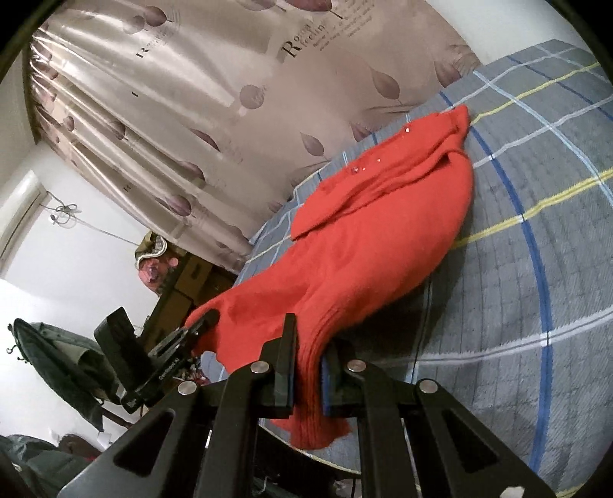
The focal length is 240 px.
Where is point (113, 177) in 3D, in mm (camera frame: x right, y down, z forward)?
(-1110, -483, 967)

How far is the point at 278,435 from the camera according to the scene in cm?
23.2

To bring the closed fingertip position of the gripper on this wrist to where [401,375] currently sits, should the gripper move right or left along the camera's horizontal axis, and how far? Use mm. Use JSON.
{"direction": "right", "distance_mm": 78}

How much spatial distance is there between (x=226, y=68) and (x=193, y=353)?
2.181ft

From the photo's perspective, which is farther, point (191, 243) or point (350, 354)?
point (191, 243)

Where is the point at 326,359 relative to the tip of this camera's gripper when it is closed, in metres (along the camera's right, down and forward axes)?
(0.007, 0.003, -0.041)

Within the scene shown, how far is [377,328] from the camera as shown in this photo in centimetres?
22.0

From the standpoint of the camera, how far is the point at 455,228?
18.3cm

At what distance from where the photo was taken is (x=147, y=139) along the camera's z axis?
2.180 feet

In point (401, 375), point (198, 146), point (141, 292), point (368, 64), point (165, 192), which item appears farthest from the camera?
point (141, 292)

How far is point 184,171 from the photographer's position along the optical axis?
2.641 ft

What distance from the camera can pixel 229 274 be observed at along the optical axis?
133.0 cm

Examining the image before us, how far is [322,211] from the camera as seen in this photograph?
455 millimetres

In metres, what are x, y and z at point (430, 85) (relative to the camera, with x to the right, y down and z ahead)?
(0.281, -0.397, 0.369)

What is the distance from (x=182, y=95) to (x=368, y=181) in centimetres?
63.6

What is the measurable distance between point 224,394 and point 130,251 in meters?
1.84

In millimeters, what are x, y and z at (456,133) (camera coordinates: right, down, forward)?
(214, -180, 250)

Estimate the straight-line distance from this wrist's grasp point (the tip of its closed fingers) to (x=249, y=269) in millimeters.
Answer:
644

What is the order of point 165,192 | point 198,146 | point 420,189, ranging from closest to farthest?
point 420,189
point 198,146
point 165,192

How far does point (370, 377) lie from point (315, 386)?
0.078ft

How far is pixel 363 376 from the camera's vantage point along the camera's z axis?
7.4cm

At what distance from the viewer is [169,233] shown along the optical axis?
1142 millimetres

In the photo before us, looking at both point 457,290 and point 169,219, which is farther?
point 169,219

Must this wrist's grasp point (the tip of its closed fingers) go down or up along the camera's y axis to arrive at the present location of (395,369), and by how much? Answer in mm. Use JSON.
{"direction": "down", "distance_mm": 56}

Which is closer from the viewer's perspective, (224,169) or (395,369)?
(395,369)

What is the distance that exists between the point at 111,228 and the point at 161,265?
69.6 cm

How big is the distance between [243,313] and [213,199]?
2.445 ft
